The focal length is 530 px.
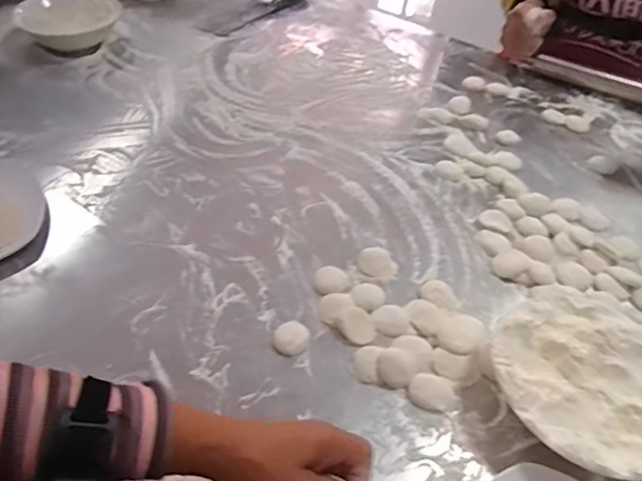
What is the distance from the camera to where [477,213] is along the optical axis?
708 mm

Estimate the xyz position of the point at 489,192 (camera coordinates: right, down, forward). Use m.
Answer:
(0.226, -0.066, 0.733)

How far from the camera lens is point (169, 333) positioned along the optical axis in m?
0.534

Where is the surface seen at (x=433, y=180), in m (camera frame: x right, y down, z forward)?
(0.154, -0.083, 0.741)

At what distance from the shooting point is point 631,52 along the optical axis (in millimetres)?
1019

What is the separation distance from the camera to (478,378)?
53.5 centimetres

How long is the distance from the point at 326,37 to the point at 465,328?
65.7 cm

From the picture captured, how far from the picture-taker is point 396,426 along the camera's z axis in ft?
1.621

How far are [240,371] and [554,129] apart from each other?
0.637 m

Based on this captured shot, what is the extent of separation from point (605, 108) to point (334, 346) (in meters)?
0.676

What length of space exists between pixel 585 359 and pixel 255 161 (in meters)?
0.462

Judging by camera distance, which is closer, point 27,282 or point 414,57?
point 27,282

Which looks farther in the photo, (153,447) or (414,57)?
(414,57)

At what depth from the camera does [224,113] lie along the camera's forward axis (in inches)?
31.36

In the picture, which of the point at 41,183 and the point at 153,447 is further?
the point at 41,183

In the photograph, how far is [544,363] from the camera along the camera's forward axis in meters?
0.509

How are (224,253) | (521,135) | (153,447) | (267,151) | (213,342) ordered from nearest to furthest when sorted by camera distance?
(153,447) < (213,342) < (224,253) < (267,151) < (521,135)

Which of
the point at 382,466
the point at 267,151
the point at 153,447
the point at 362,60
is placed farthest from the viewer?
the point at 362,60

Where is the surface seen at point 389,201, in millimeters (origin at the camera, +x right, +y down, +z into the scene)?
(89, -52, 707)

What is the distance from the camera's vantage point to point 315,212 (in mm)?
678

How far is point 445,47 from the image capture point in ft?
3.427

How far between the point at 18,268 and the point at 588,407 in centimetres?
59.3

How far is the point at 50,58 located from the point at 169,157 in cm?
34.9
